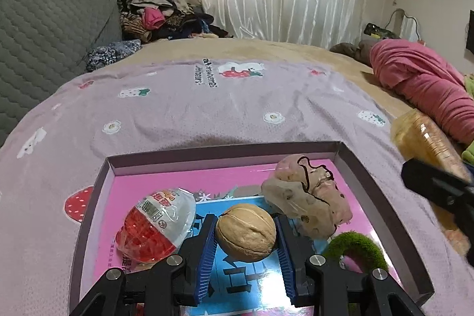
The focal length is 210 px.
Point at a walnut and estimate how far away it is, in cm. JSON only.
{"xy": [245, 232], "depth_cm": 10.0}
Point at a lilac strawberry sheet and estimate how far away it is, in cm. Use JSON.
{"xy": [218, 111], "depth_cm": 34.3}
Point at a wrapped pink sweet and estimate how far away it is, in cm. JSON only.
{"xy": [306, 202], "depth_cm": 16.1}
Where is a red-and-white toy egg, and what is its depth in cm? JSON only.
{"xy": [157, 229], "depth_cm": 13.6}
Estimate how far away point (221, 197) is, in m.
0.218
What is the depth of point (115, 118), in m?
0.311
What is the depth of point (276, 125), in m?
0.321
